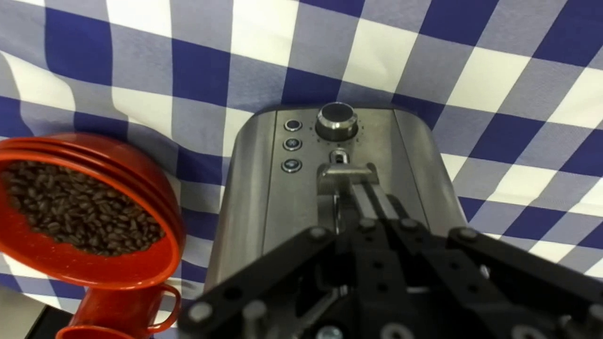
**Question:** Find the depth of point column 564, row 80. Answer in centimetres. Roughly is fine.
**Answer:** 24 cm.

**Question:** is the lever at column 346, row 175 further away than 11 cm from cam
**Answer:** Yep.

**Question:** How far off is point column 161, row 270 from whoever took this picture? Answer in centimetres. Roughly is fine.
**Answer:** 29 cm.

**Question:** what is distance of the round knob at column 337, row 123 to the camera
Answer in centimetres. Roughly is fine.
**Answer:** 20 cm.

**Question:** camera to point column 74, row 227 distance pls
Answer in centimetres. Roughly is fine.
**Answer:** 31 cm.

